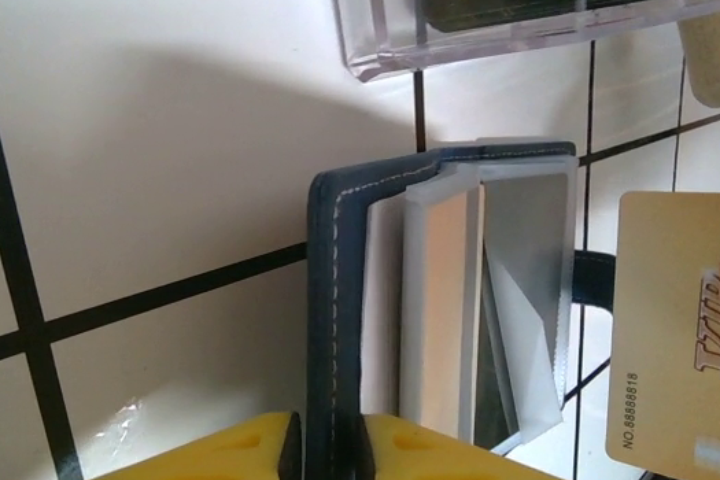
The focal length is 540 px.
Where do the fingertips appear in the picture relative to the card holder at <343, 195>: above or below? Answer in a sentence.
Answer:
In the picture, the fingertips are below the card holder at <343, 195>.
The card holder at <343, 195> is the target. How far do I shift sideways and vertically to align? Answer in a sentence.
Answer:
The move is 0.2 centimetres right and 3.9 centimetres up.
